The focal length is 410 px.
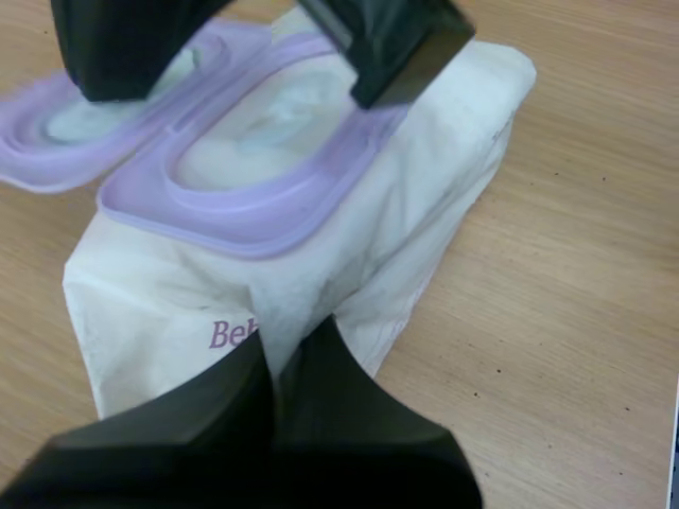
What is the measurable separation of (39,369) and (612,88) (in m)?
0.321

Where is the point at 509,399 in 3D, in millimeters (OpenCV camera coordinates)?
(64, 58, 163)

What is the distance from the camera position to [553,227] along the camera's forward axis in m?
0.197

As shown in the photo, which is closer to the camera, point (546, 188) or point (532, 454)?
point (532, 454)

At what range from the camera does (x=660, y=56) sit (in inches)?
9.80

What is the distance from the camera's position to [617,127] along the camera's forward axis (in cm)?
22.5

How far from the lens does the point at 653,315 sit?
179 millimetres

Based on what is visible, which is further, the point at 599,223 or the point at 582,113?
the point at 582,113

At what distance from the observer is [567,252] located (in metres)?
0.192

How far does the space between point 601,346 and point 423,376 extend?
0.077 meters

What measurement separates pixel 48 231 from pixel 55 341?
0.056 metres

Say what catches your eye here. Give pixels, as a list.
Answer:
- pack [446,180]

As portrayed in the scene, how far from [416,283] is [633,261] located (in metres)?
0.104

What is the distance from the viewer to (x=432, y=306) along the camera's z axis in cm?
17.9

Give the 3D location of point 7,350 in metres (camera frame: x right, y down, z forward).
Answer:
(-0.137, 0.039, 0.165)

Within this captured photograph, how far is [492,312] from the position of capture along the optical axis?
0.178 m

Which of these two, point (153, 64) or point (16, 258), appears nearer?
point (153, 64)

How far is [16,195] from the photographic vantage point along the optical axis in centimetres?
19.9
